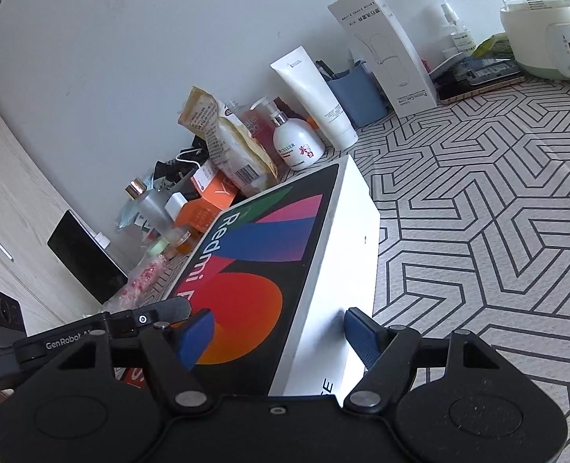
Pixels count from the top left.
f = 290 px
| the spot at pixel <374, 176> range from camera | 355 mm |
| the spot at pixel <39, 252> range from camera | 823 mm |
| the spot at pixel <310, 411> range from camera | 53 mm |
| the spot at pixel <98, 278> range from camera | 597 mm |
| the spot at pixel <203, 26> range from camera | 498 mm |
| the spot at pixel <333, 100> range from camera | 448 mm |
